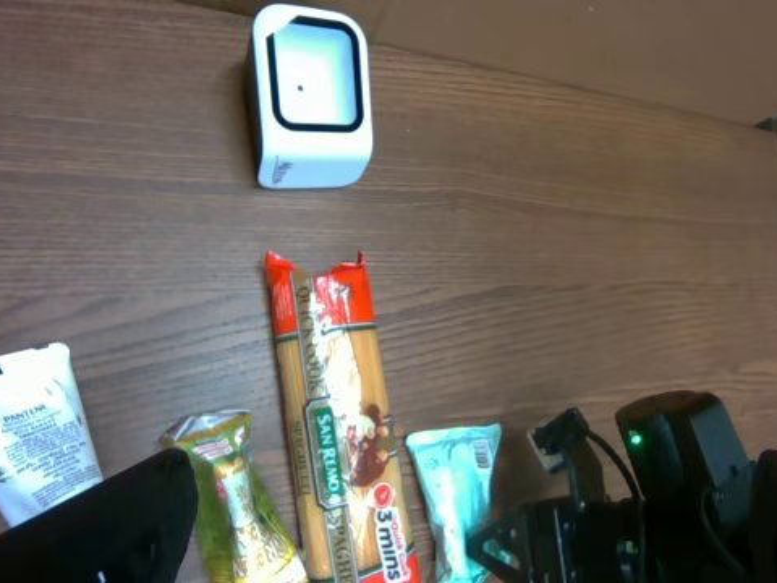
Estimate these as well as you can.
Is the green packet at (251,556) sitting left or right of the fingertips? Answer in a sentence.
The green packet at (251,556) is positioned to the gripper's left.
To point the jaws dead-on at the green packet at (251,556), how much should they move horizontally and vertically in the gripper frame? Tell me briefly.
The gripper should go 13.5 cm left and 22.6 cm down.
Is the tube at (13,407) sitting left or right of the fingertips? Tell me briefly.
The tube at (13,407) is positioned to the gripper's left.
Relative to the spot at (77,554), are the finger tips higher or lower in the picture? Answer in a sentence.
In the picture, the finger tips appear higher than the spot at (77,554).
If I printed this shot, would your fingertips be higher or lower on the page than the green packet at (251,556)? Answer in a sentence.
The fingertips are higher in the shot.
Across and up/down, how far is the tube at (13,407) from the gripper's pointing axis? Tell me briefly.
Move 26.8 cm left and 12.6 cm down.
